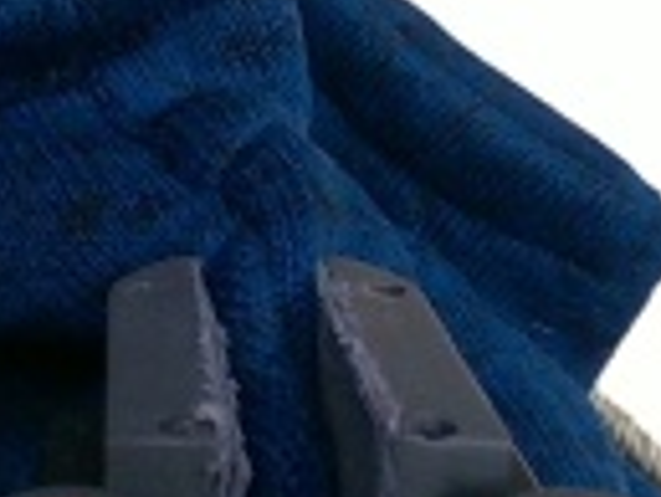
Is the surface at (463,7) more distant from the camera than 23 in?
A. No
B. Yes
A

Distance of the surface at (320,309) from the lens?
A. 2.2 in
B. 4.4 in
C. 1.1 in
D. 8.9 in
B

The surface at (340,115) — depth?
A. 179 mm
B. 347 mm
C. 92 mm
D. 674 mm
A

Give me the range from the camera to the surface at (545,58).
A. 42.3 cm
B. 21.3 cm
A

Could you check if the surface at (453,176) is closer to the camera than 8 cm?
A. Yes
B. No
B

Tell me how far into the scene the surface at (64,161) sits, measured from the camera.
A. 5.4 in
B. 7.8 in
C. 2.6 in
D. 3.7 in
A

